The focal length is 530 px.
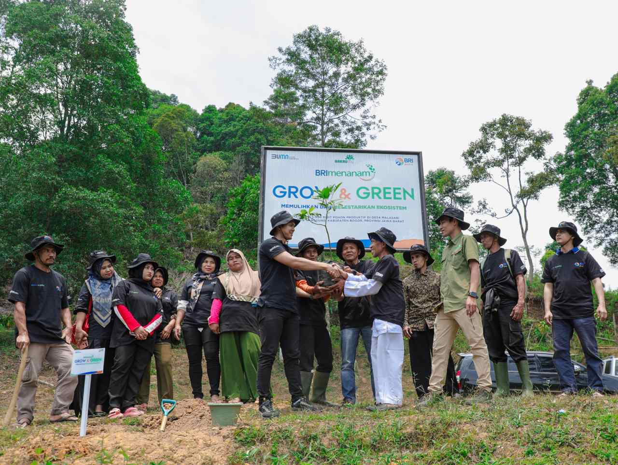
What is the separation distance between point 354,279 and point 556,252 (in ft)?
7.42

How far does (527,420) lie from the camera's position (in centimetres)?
392

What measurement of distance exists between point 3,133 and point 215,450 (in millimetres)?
14450

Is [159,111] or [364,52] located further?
[159,111]

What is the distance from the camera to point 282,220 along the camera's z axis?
4781 millimetres

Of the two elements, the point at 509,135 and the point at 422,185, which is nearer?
the point at 422,185

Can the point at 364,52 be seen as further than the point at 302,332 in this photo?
Yes

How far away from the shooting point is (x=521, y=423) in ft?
12.6

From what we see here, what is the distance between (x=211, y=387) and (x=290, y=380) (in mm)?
1729

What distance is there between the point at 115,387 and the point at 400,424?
2951 millimetres

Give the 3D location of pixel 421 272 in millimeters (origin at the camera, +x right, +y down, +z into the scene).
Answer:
(1335, 476, 6258)

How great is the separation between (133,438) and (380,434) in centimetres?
179

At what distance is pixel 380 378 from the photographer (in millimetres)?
4953

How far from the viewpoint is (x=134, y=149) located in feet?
56.5

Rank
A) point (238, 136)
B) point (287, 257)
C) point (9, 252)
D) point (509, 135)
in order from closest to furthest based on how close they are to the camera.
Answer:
point (287, 257)
point (9, 252)
point (509, 135)
point (238, 136)

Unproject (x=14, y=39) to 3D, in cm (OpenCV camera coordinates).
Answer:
(-912, -599, 1631)

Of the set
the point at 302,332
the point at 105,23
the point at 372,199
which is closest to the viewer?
the point at 302,332

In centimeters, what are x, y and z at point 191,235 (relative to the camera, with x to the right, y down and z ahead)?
(-626, 15, 2814)

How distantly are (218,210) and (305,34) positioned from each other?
49.6ft

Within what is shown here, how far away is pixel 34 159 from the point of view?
561 inches

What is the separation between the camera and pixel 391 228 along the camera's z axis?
408 inches

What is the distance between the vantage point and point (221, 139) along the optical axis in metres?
39.9

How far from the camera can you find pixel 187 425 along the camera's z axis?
14.0 ft
